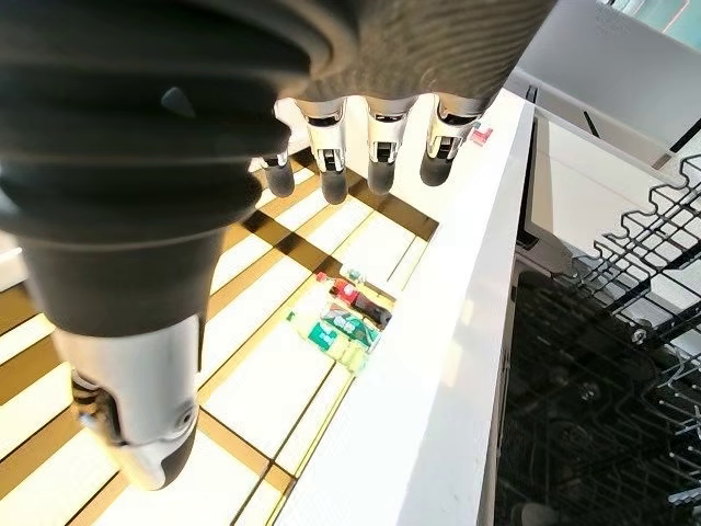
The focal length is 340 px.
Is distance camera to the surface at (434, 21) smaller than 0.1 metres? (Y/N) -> Y.
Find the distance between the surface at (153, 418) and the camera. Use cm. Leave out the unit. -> 7.3
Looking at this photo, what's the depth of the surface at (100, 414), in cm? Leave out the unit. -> 6.9
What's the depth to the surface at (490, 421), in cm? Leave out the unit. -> 18.8
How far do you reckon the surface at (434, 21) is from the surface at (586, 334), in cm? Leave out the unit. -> 48.0
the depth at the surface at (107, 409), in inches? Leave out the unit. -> 2.7
